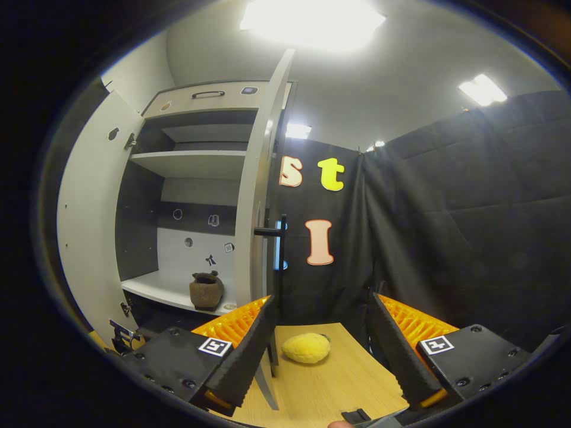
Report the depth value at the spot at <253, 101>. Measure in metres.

Looking through the camera, the spot at <253, 101> is about 0.466 meters away.

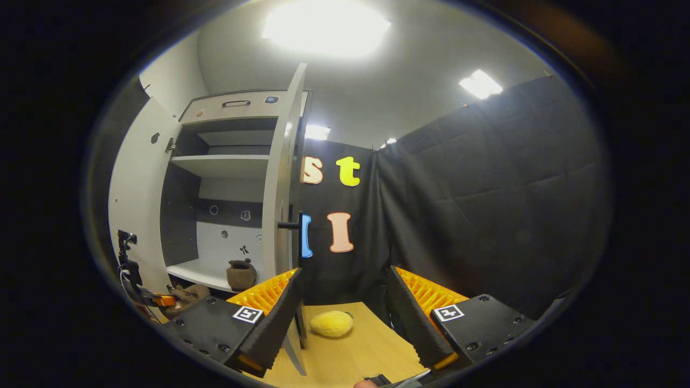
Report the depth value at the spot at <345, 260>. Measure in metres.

Looking through the camera, the spot at <345, 260> is about 1.185 meters away.

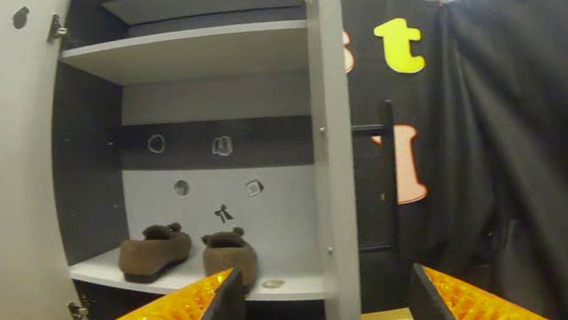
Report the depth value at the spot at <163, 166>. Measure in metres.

Looking through the camera, the spot at <163, 166> is about 0.767 meters away.

